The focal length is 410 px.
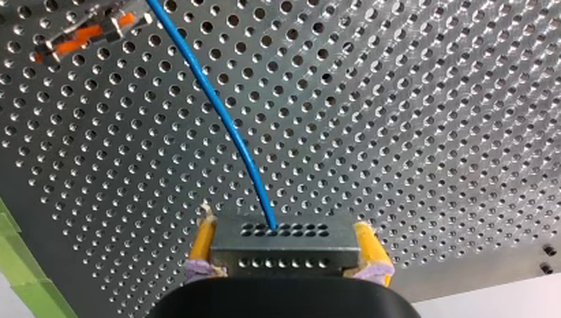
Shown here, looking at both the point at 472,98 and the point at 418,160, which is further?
the point at 418,160

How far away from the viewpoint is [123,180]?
0.37 metres

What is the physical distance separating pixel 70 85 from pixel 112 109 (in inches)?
1.37

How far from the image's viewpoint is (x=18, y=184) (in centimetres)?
36.4

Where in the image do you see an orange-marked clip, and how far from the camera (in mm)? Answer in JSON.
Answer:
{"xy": [85, 34], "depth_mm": 147}

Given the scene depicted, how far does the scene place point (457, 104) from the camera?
13.86 inches

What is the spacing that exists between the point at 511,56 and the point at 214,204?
0.28 metres

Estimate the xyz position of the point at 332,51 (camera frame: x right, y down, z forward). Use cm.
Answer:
(4.0, -8.3, 32.1)

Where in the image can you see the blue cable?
(221,111)

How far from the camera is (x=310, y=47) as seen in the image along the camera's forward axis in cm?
32.1

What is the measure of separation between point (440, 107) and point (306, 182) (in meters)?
0.13

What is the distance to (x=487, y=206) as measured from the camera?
0.41 meters

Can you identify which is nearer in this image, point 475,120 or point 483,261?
point 475,120

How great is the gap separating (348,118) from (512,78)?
0.450ft

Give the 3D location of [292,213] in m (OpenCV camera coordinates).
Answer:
(0.012, 0.054, 0.401)

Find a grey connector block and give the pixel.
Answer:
(279, 250)

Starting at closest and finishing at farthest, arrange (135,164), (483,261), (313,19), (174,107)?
1. (313,19)
2. (174,107)
3. (135,164)
4. (483,261)

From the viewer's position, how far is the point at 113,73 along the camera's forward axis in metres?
0.32

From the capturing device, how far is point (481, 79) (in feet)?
1.12

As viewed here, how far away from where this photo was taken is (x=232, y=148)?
36.0 centimetres
